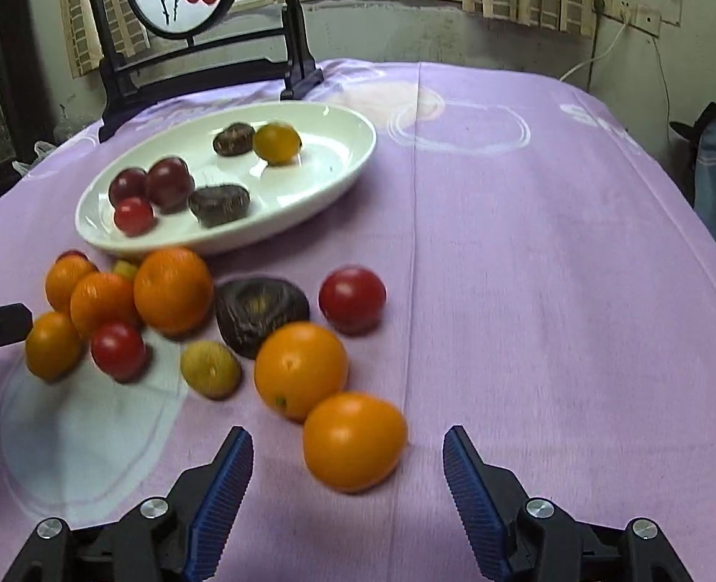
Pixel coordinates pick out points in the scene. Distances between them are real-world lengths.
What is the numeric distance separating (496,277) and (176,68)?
1.381 meters

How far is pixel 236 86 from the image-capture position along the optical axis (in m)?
0.510

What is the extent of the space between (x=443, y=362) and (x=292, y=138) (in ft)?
0.745

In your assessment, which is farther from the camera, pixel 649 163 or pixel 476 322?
pixel 649 163

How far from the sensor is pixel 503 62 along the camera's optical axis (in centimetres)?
92.1

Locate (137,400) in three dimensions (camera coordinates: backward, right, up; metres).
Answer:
(-0.165, -0.112, -0.053)

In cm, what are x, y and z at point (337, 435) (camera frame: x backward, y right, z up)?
(-12.2, -0.7, -4.8)

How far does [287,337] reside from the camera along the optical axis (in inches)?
5.92

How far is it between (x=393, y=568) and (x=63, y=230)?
1.326 ft

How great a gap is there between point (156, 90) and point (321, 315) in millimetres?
586

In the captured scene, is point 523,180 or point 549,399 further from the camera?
point 523,180

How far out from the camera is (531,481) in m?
0.126

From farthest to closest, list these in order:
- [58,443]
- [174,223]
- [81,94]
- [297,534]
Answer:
[81,94] → [174,223] → [58,443] → [297,534]

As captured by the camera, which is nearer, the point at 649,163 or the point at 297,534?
the point at 297,534

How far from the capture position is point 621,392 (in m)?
0.147

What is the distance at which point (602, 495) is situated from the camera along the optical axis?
11.5 centimetres

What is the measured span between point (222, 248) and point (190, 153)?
0.698 feet

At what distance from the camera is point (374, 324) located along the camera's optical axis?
19.3cm

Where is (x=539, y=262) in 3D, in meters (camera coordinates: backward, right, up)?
(-0.215, 0.110, 0.020)

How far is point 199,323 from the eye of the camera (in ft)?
0.654

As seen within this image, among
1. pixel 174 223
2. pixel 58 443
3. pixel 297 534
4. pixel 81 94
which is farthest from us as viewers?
pixel 81 94

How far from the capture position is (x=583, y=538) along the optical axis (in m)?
0.062

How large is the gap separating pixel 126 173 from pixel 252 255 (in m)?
0.145
